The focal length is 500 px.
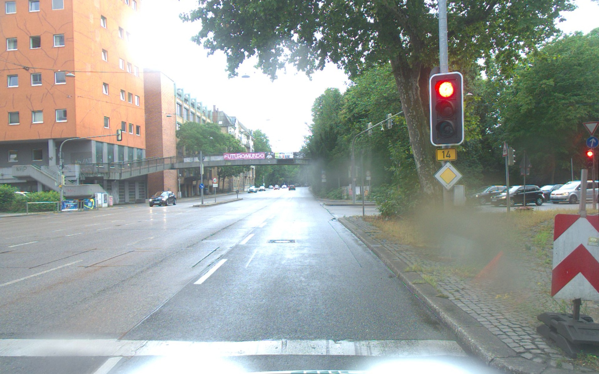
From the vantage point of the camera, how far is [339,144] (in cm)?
6960

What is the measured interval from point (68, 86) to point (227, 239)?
48313 mm

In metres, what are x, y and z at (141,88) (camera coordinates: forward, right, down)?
(71.62, -23.14, -12.98)

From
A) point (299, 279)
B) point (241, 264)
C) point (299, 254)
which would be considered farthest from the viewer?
point (299, 254)

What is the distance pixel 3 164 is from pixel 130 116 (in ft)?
52.6

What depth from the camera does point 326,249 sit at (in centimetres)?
1236

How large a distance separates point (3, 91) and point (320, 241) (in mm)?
55201

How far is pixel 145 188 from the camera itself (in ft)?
236

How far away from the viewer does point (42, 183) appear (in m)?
52.9

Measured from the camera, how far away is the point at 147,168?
6466cm

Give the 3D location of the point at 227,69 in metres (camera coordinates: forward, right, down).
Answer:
(18.34, -2.79, -3.98)

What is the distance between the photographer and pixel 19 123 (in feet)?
185

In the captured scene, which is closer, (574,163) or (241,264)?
(241,264)

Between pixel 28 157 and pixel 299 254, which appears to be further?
pixel 28 157

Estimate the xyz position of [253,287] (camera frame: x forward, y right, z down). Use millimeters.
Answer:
(7867, -801, 1539)

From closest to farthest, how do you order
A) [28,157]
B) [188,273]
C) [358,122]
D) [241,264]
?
[188,273] → [241,264] → [28,157] → [358,122]

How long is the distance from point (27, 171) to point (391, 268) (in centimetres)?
5334

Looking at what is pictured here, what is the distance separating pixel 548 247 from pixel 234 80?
40.3 ft

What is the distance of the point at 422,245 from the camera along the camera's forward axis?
11.7 m

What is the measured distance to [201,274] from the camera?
8.97 metres

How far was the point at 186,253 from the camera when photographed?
12059 millimetres

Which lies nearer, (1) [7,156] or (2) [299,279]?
(2) [299,279]

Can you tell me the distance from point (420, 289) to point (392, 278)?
4.08 ft
